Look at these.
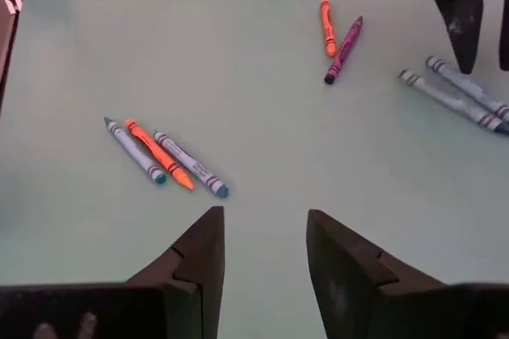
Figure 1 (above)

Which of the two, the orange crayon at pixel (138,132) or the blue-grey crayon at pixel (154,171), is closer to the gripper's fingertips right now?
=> blue-grey crayon
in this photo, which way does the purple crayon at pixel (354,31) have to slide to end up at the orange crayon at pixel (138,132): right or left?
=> left
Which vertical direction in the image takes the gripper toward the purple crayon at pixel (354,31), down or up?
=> up
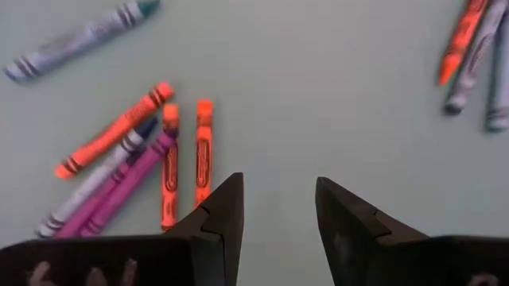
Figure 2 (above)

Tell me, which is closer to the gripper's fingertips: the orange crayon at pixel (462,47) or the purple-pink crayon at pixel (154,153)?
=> purple-pink crayon
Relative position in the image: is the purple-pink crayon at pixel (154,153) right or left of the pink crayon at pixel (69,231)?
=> right
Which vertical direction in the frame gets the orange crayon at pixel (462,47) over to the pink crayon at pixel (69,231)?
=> down
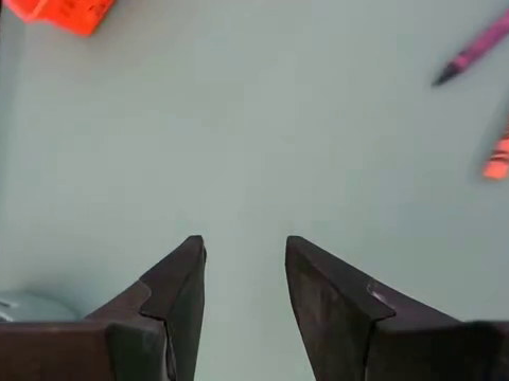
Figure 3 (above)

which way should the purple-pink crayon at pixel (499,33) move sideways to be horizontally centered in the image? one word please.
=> left
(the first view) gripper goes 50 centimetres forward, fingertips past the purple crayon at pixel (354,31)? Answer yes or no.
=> yes
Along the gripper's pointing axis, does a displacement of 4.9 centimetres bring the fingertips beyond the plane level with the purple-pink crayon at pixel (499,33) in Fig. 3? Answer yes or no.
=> no
